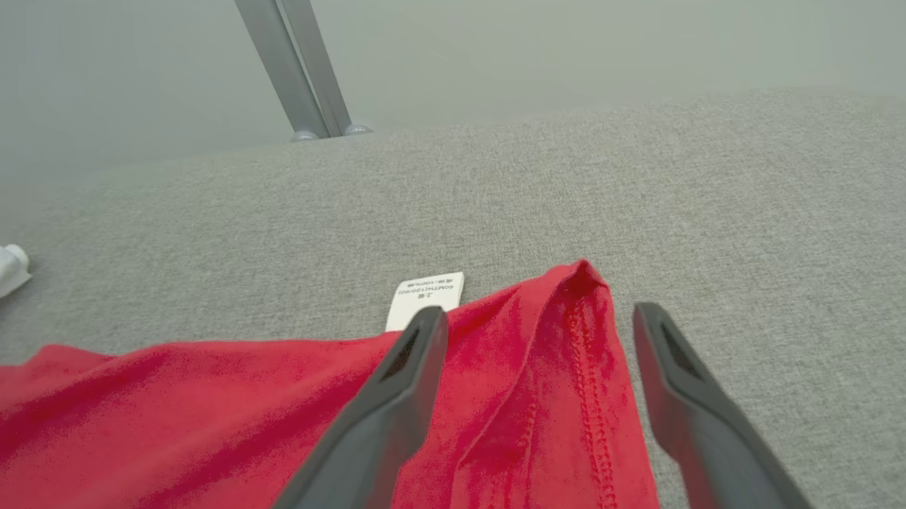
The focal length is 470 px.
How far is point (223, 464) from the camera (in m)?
0.135
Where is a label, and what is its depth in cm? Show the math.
Location: (432, 291)
Edges: (389, 311), (463, 282)
Span in pixels = √((463 - 389)² + (311 - 282)²) = 79 px
Real span ≈ 3.1 cm
Depth = focal length · real span / span in pixels = 470 · 3.1 / 79 = 18.4 cm
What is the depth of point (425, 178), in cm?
25.7
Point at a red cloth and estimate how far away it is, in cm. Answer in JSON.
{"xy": [109, 464], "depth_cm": 13.9}
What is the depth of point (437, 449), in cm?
13.8
